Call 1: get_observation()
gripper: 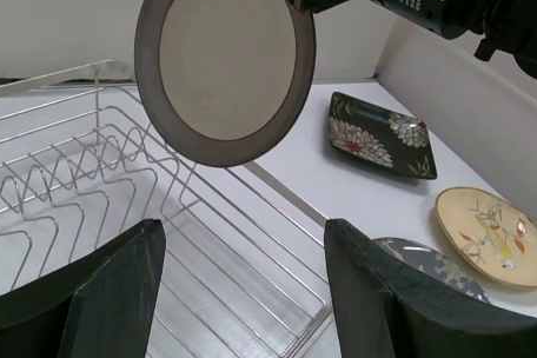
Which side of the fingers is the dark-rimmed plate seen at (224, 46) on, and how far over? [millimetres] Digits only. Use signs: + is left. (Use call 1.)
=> 27
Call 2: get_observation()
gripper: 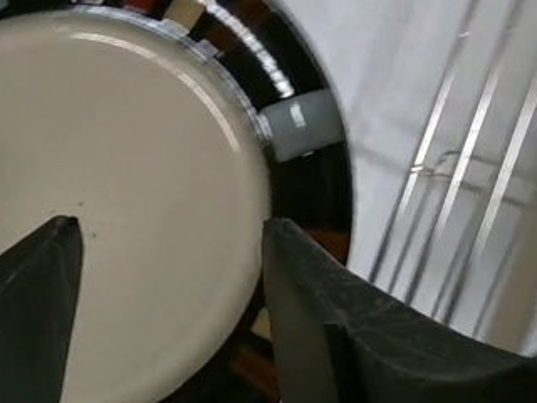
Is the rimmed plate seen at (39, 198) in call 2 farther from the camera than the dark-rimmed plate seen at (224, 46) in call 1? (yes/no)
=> No.
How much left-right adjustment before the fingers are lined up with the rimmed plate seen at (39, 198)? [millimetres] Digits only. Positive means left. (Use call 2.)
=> 50
